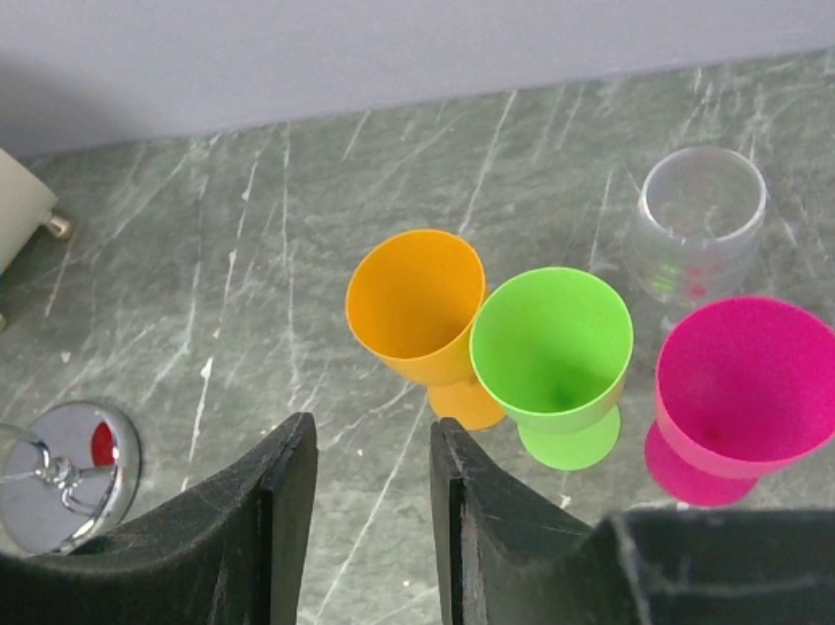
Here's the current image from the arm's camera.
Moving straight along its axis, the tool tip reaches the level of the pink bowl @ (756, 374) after 12 centimetres.
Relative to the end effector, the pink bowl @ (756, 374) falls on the right.
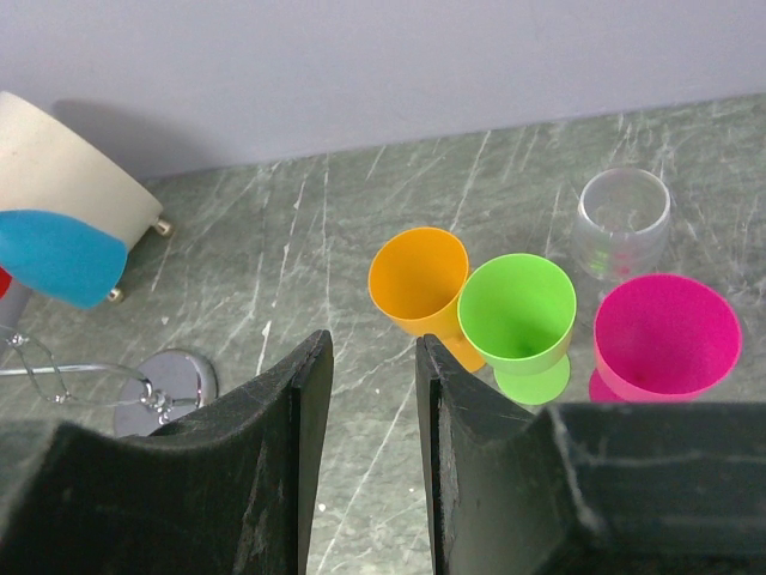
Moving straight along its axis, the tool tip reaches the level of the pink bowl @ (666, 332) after 11 centimetres.
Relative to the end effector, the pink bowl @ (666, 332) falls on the right.
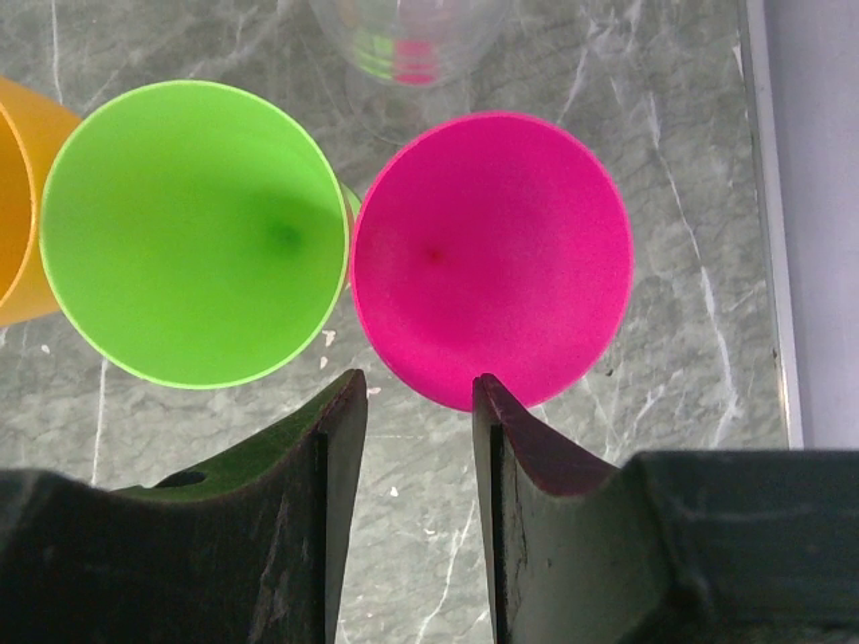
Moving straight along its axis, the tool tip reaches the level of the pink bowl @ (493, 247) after 5 centimetres.
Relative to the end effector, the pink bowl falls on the right.
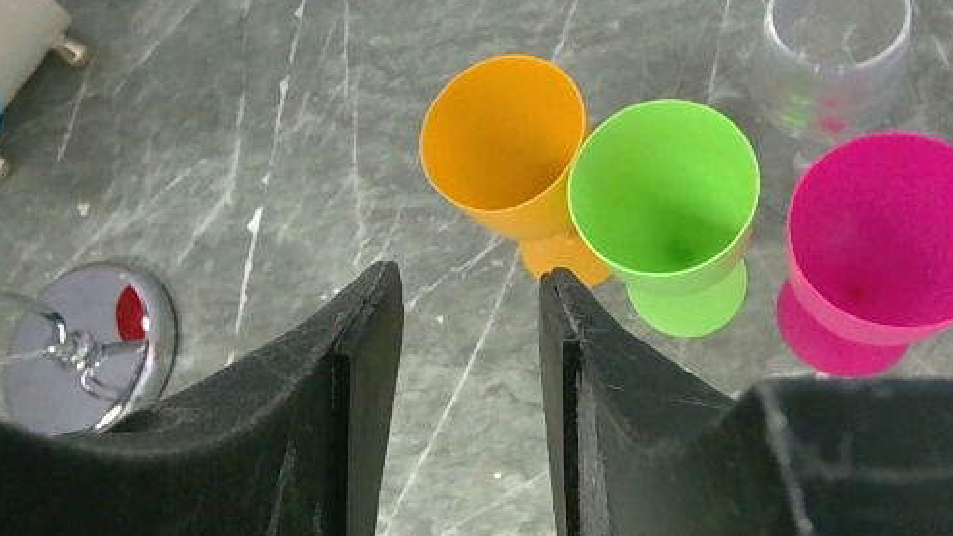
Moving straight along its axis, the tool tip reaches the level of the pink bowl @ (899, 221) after 13 centimetres.
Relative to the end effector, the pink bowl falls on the right.
